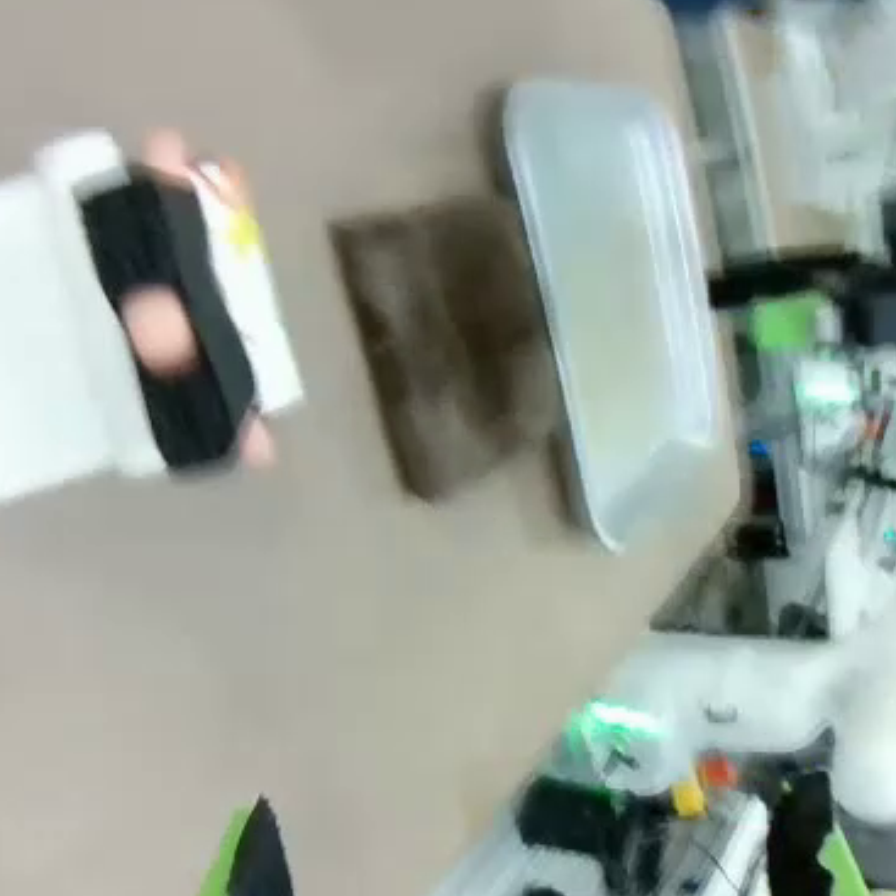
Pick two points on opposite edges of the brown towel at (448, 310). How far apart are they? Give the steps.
Actual span ~ 16.2 cm
Endpoints: (421, 209), (490, 466)
Apparent span = sqrt((490 - 421)**2 + (466 - 209)**2) = 266 px
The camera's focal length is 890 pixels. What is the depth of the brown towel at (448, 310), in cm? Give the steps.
Depth = focal length * actual span / apparent span = 890 * 16.2 / 266 = 54.2 cm
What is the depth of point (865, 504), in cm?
227.5
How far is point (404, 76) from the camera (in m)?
0.50
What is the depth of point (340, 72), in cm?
45.4
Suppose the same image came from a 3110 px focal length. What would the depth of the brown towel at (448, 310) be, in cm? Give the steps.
Depth = focal length * actual span / apparent span = 3110 * 16.2 / 266 = 189.4 cm
